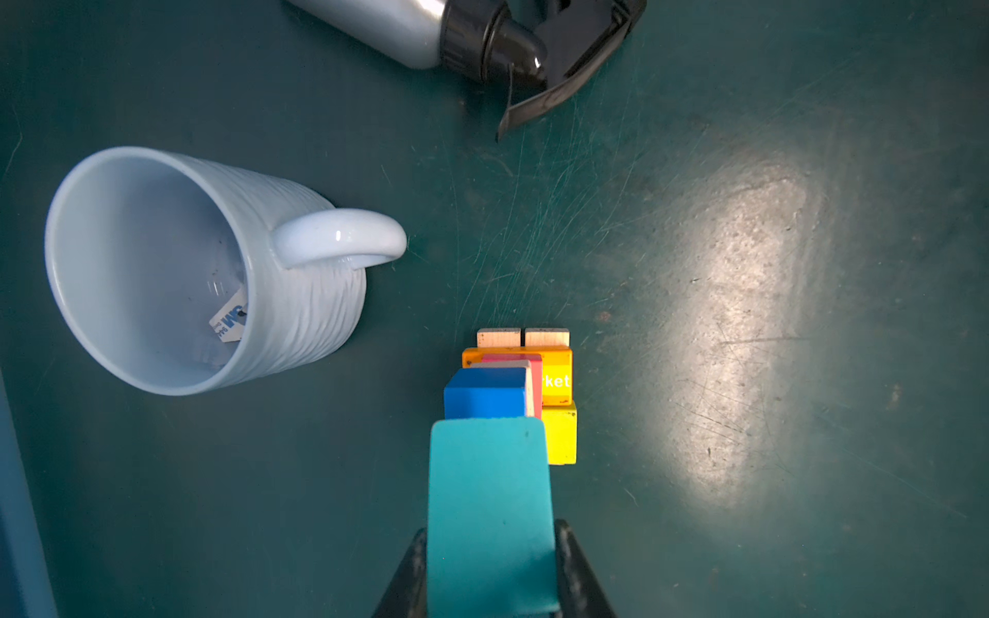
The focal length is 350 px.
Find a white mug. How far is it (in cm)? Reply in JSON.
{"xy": [204, 268], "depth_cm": 17.4}
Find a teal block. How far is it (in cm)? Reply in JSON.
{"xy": [490, 509], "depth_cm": 8.3}
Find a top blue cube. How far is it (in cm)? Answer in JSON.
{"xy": [484, 398], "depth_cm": 12.3}
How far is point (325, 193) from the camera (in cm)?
20.9
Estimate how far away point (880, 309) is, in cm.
18.5
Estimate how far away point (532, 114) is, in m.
0.164
